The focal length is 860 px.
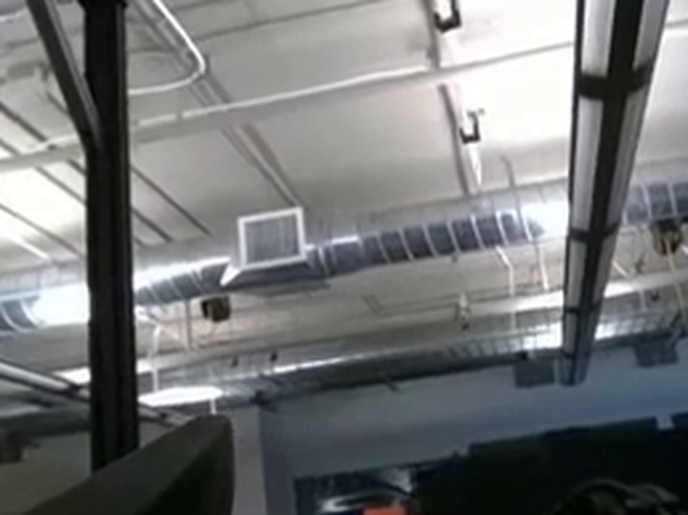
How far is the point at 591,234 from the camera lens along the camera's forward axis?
3171 millimetres

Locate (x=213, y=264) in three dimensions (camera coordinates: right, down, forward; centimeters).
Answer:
(-61.4, 3.6, 417.1)

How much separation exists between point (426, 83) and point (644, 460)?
7.674ft

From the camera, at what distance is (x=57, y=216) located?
12.550 feet

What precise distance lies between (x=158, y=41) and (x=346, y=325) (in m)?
2.553

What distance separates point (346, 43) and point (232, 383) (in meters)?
2.745

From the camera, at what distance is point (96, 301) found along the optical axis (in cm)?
83.3

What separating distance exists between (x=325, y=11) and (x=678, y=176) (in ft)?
6.291

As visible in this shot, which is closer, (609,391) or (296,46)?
(296,46)

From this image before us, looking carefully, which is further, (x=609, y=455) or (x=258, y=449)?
(x=258, y=449)

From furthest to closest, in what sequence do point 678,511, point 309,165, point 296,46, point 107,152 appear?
point 309,165, point 296,46, point 107,152, point 678,511

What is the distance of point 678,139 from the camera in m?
3.821

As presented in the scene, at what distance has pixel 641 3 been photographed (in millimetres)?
1796

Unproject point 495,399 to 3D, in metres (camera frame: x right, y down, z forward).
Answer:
(0.935, 0.874, 5.190)

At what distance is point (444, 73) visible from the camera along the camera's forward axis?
3.197 metres

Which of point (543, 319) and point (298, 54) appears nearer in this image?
point (298, 54)

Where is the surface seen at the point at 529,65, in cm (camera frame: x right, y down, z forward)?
(71.4, -73.2, 327.1)

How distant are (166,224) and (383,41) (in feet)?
5.303

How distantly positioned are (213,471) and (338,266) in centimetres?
403.7

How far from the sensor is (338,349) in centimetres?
515.2

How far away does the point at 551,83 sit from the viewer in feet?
11.104

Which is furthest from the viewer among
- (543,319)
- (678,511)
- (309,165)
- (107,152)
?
(543,319)

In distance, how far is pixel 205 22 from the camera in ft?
9.670
